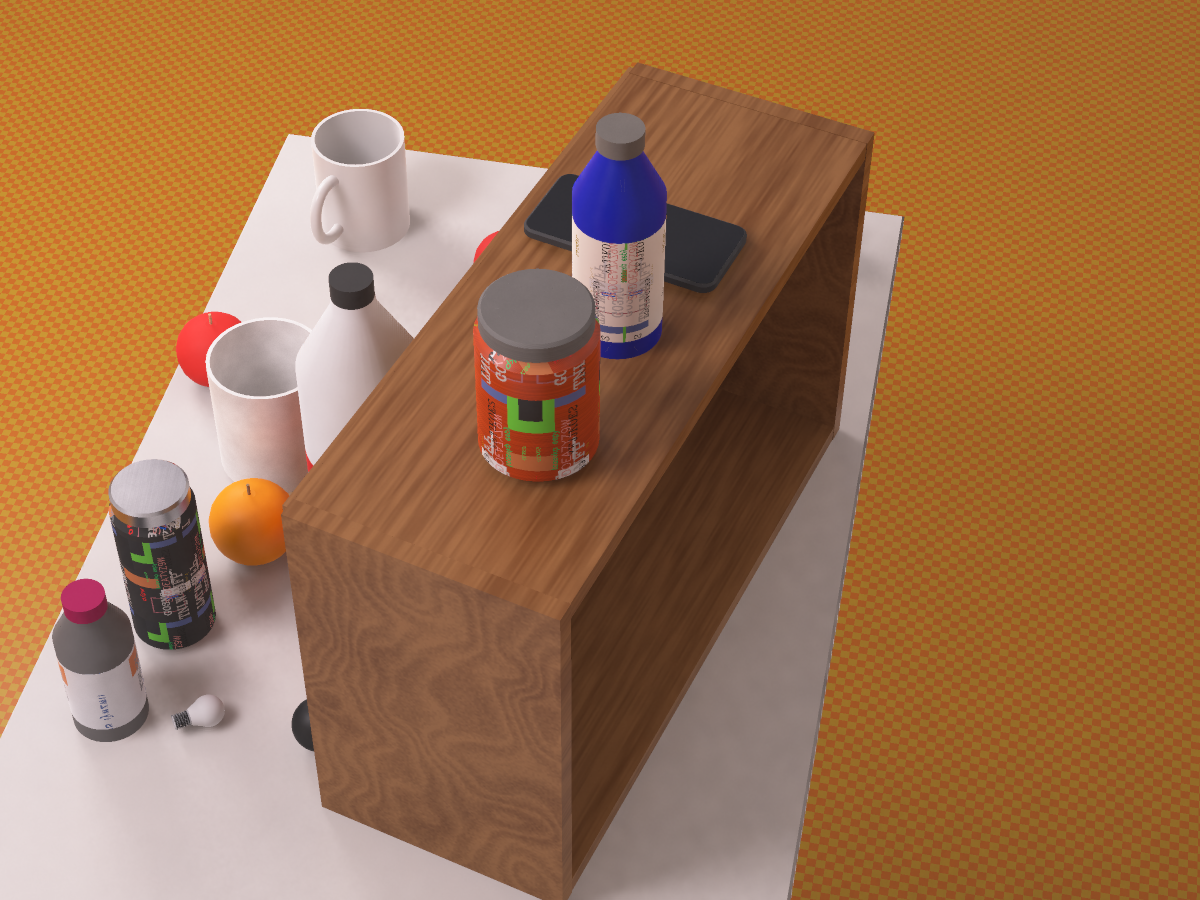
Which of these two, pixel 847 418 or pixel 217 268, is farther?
pixel 217 268

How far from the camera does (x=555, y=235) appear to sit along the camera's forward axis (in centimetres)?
154.0

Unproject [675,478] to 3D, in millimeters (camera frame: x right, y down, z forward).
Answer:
(60, 23, 1793)

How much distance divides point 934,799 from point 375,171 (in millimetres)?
898

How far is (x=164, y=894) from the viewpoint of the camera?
154.1 cm

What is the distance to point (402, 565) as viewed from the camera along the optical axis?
4.428 ft

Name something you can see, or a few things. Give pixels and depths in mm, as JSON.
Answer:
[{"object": "jar", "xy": [161, 554], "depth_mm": 1606}, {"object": "mug", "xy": [359, 181], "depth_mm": 1943}]

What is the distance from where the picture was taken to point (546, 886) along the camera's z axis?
1.525 meters

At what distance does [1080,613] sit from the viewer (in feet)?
8.247

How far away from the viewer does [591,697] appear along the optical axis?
1642mm

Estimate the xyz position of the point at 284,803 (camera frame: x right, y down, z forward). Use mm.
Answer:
(-222, 249, 1594)

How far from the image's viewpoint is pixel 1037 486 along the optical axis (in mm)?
2647

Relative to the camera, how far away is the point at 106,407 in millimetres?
2726

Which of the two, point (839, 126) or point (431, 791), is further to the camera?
point (839, 126)

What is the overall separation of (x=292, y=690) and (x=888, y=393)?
1.256 meters

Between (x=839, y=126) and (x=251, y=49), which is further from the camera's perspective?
(x=251, y=49)

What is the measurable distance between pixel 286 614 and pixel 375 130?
0.498 meters

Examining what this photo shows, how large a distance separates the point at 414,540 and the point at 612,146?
26.5cm
